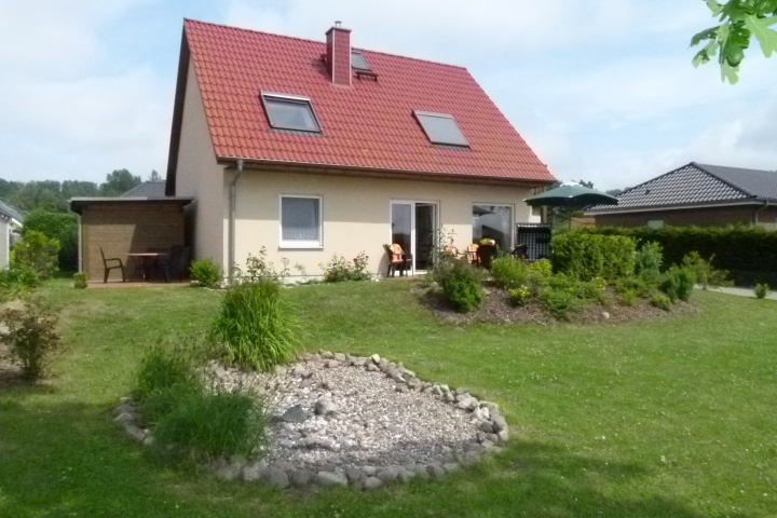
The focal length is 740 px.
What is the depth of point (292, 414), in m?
7.21
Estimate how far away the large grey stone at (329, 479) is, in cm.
554.3
